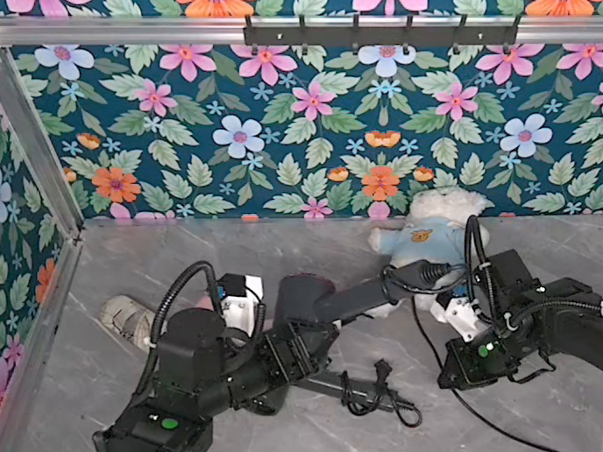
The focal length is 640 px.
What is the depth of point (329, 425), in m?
0.964
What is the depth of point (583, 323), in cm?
65.3
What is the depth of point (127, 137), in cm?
111.5
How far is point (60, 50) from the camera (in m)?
0.990
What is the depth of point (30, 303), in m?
1.141
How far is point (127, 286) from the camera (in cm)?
113.2
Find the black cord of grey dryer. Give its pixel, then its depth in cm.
(408, 414), 96.1 cm
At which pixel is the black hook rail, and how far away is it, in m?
(355, 37), 0.922 m
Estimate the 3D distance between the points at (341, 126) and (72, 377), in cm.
60.5
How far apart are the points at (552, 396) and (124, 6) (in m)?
0.866
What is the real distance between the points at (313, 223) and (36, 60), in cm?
53.9
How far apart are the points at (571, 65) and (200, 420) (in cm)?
79.1
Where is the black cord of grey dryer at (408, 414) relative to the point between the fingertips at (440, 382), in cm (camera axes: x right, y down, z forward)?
-4.5, 5.1, 1.8
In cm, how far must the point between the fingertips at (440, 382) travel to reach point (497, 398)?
11.1
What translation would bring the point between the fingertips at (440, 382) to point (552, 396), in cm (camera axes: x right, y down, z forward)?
18.1, 3.0, 5.1
